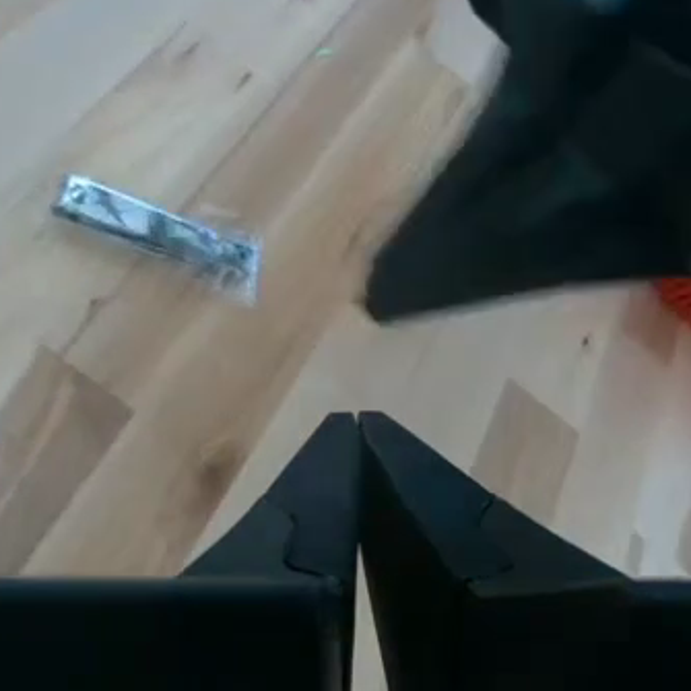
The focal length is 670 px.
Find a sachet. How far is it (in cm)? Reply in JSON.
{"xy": [157, 236], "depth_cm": 26.6}
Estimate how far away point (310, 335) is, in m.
0.28
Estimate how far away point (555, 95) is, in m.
0.13
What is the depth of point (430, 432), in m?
0.29
